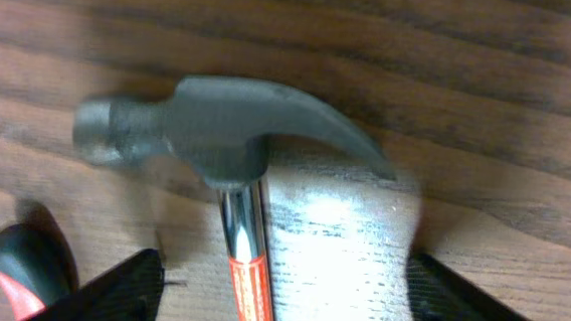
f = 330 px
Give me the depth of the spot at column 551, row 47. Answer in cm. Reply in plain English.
Along the camera's viewing axis, the spot at column 551, row 47 is 6.7 centimetres out.
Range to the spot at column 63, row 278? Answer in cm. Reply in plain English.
The z-distance from the camera to the spot at column 63, row 278 is 10.0 centimetres.
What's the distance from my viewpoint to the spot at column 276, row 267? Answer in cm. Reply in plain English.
From the viewpoint of this photo, the spot at column 276, row 267 is 9.8 centimetres away.
